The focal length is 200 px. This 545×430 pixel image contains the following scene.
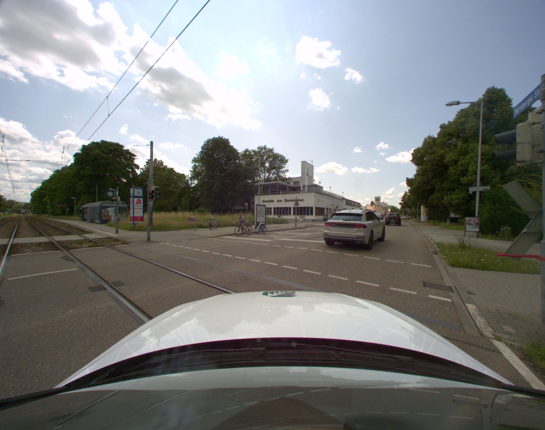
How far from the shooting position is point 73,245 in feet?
35.5

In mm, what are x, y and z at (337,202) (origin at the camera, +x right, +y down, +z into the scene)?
(14405, -2591, 47829)

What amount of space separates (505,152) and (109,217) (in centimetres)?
3420

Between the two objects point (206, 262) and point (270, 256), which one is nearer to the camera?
point (206, 262)

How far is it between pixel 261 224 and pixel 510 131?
1403cm

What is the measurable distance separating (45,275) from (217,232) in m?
11.2

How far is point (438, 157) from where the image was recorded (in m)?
25.4

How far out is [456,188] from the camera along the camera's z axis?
24710mm

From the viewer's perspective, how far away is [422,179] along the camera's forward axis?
1089 inches

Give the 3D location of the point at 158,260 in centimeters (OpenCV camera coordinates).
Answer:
(-394, 155, 683)

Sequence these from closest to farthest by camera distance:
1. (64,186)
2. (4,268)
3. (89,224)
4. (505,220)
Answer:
(4,268)
(505,220)
(89,224)
(64,186)

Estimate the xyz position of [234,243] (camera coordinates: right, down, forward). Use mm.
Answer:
(-2240, 1543, 10830)

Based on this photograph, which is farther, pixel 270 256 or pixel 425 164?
pixel 425 164

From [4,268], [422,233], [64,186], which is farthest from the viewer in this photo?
[64,186]

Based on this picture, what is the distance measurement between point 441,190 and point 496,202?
16986 mm

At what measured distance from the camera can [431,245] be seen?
9.79 m

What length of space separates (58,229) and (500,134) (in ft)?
111

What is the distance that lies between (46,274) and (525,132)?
10.2m

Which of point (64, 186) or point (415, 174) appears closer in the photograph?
point (415, 174)

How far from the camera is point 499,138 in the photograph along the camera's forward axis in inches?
126

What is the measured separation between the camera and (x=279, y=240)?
37.9 ft

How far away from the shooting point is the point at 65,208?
177ft

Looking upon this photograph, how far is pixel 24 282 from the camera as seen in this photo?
450 centimetres
